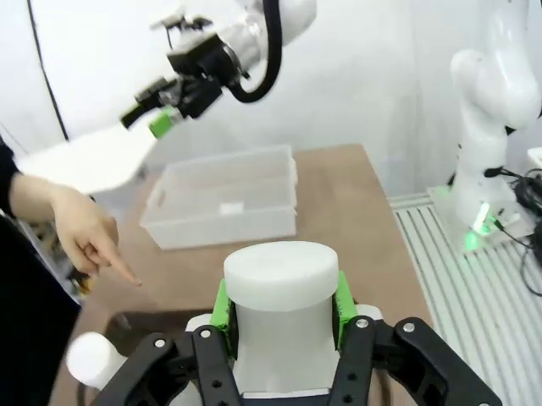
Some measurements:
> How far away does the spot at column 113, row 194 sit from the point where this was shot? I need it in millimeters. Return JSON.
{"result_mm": 1826}
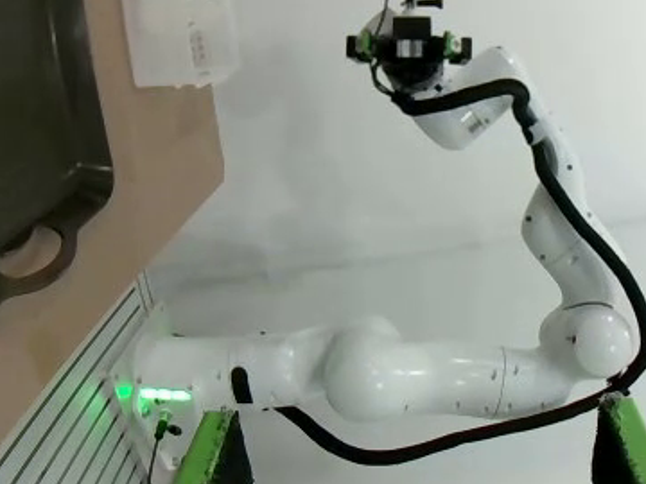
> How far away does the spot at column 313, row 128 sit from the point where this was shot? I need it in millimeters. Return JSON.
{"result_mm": 1644}
